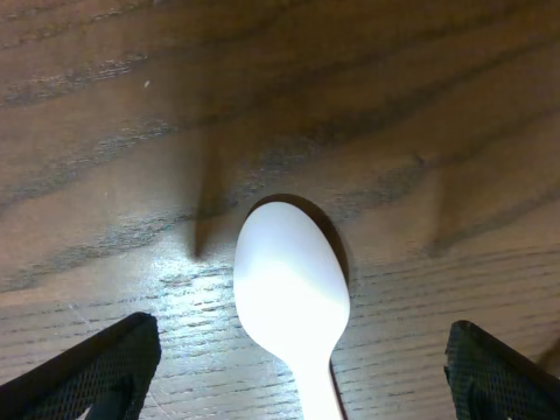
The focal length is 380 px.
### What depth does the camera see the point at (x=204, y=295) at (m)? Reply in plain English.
Around 0.121 m.

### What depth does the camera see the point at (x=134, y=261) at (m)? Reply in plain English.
Around 0.118 m.

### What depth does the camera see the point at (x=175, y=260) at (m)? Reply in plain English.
Around 0.118 m.

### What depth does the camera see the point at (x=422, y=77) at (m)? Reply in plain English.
Around 0.096 m.

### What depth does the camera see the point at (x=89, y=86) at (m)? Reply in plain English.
Around 0.101 m.

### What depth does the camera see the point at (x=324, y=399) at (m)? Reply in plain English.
Around 0.133 m.

